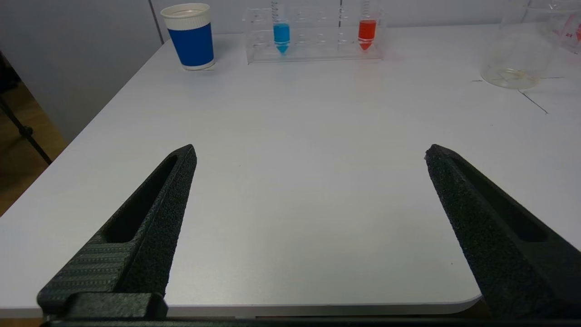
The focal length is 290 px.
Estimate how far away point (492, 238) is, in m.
0.080
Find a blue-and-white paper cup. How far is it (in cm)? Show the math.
Location: (186, 17)
Edges: (171, 38), (211, 35)
Apparent size = sqrt((211 - 171)**2 + (38 - 35)**2) = 40 px
Actual size ~ 6.5 cm
Depth = focal length * actual size / apparent size = 290 * 6.5 / 40 = 47.1 cm
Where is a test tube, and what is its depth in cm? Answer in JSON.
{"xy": [281, 30], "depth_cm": 50.4}
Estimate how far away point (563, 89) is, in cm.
42.1
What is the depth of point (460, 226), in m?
0.097
